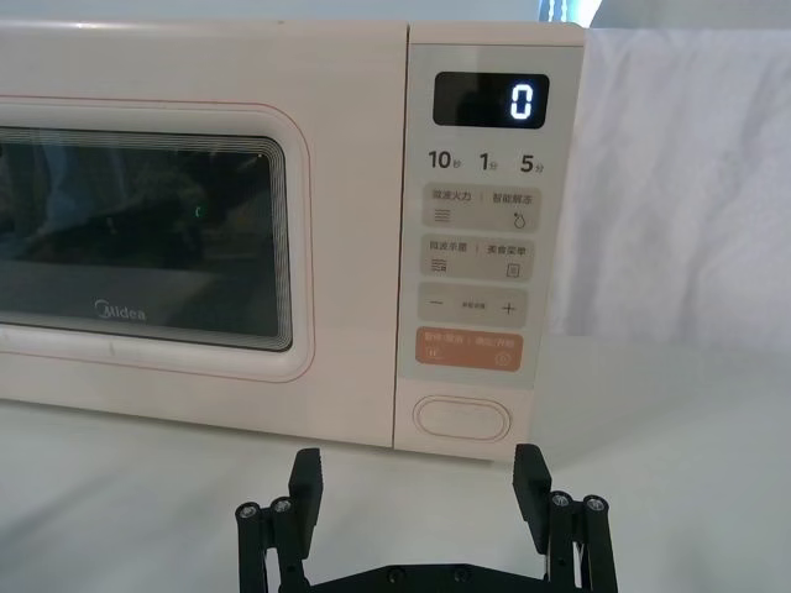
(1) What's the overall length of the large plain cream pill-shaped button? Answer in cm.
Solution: 6 cm.
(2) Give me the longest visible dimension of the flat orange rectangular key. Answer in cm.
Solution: 6 cm.
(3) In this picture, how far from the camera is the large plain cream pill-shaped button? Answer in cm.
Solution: 29 cm.
